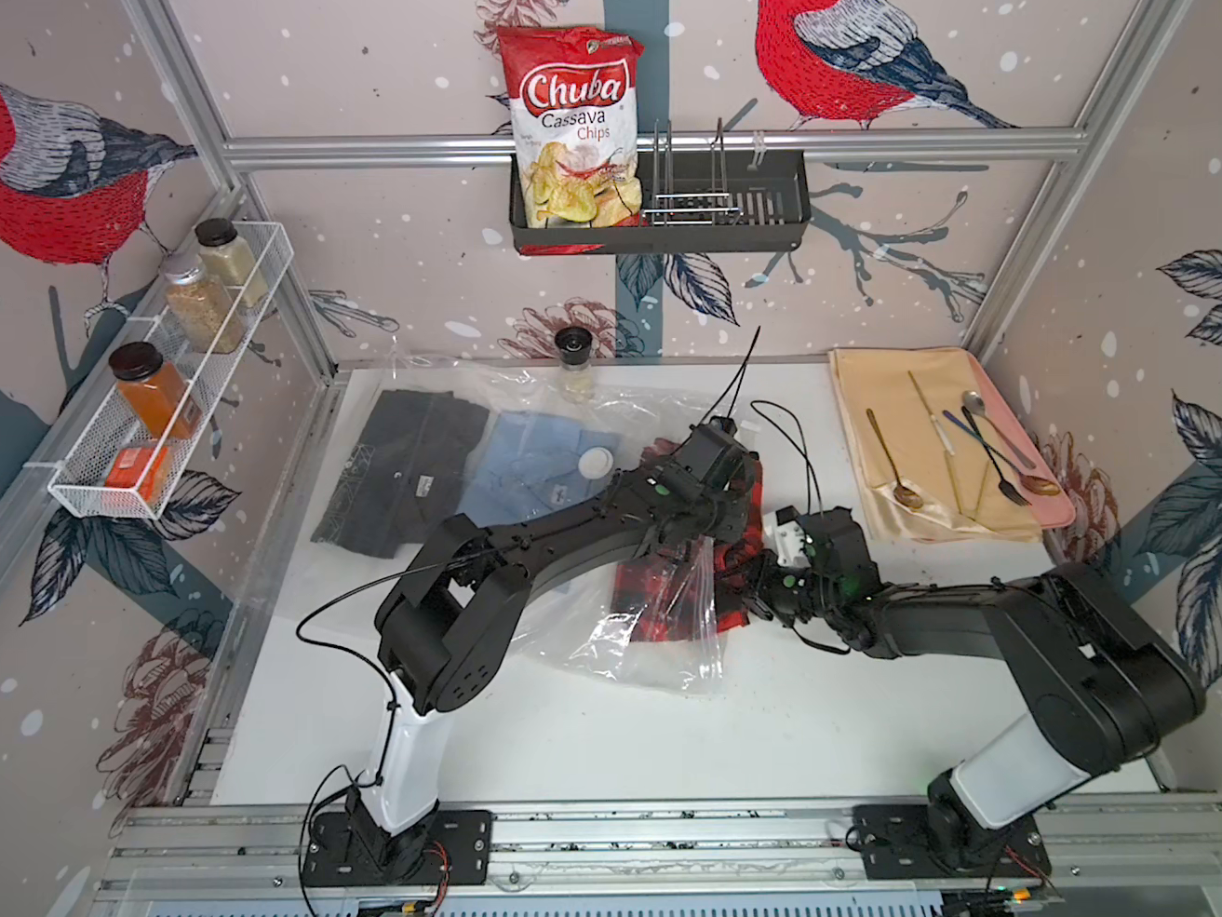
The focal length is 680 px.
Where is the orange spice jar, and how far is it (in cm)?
(152, 386), 67.0 cm
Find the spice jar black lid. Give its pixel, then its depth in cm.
(226, 257), 82.0 cm
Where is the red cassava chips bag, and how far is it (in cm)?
(573, 91), 83.0 cm
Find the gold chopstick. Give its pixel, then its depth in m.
(942, 432), 1.123 m
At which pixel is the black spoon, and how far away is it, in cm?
(1013, 493), 104.3 cm
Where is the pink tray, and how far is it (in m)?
(1052, 504), 1.024 m
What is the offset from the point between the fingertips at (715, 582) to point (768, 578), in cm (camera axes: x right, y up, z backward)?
5.2, 2.6, 8.9
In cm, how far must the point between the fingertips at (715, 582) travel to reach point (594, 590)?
16.9
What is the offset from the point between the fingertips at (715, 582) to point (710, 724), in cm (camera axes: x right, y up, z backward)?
-1.9, -15.4, 8.8
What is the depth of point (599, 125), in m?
0.835
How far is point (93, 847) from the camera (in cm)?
75.2
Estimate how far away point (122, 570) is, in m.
0.780
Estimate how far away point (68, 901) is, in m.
0.694
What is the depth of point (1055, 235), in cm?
104.4
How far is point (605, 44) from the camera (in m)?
0.811
